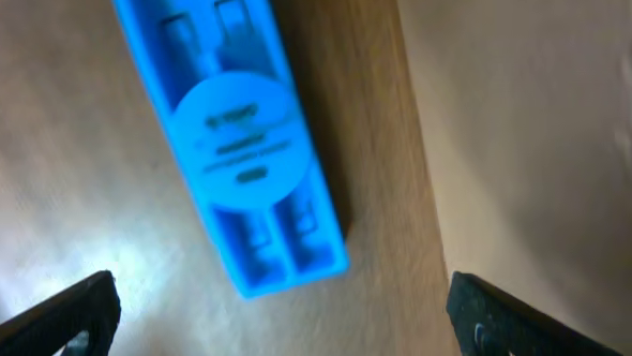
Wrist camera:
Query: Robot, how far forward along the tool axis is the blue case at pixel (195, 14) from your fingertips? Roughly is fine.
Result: 70 mm
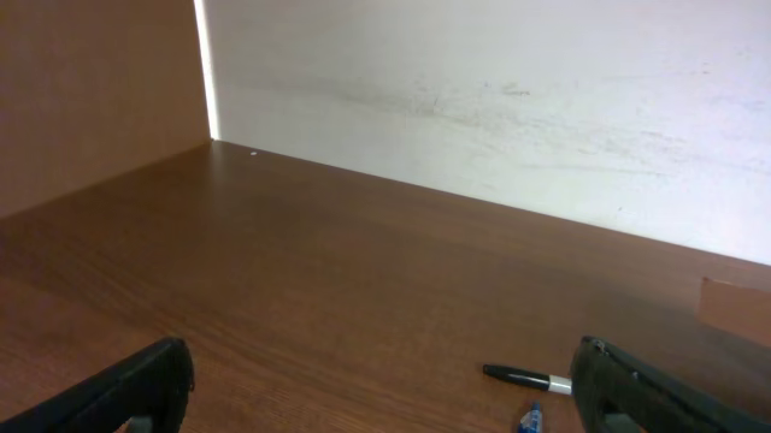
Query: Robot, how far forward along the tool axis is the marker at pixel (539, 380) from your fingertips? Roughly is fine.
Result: 149 mm
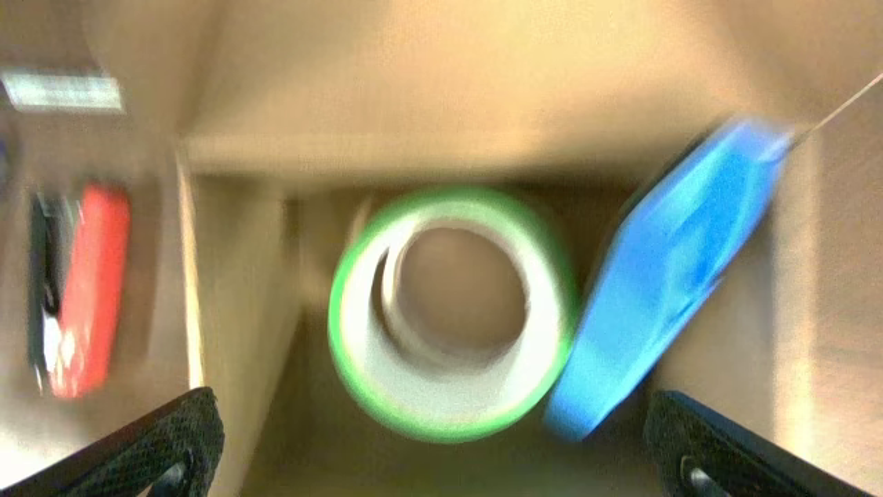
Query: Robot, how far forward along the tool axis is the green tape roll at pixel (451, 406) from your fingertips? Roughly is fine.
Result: 73 mm
